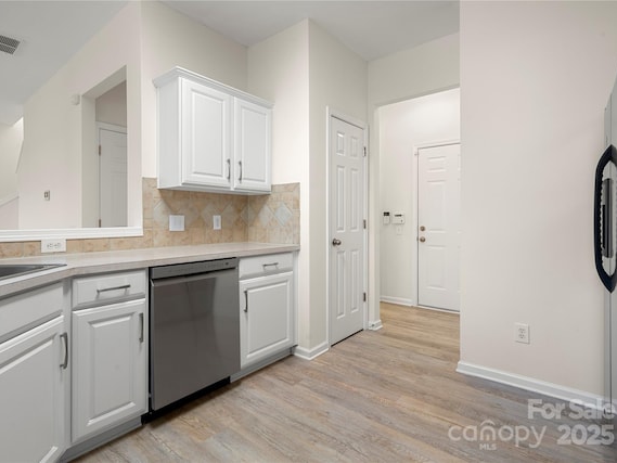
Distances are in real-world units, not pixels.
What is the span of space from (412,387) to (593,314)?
1.16 meters

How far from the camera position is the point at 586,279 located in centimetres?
210

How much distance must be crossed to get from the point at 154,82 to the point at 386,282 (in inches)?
145

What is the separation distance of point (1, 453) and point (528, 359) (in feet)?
9.03

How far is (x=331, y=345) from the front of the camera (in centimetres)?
305

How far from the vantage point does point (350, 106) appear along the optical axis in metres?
3.32

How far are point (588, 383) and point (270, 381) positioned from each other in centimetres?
198

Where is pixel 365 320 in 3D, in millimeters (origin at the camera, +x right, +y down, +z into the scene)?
(591, 923, 3542)

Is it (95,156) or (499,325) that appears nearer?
(499,325)

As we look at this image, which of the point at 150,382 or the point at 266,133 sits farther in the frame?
the point at 266,133

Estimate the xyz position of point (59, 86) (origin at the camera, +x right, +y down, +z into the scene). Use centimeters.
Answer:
(-276, -161, 361)

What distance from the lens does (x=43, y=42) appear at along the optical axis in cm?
303

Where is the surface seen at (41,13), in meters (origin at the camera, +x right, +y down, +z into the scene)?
(-2.13, -1.74, 2.60)

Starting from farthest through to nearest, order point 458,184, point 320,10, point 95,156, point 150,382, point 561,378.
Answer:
point 458,184, point 95,156, point 320,10, point 561,378, point 150,382

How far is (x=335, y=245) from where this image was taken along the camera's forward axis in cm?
311

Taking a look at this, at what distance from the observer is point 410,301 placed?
453cm

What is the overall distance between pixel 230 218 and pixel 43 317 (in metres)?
1.87

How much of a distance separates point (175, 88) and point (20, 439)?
210 cm

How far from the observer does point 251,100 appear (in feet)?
9.13

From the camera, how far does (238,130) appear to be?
8.82 ft

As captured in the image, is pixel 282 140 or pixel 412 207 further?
pixel 412 207

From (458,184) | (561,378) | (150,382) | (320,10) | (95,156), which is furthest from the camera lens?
(458,184)

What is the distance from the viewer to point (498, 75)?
235cm
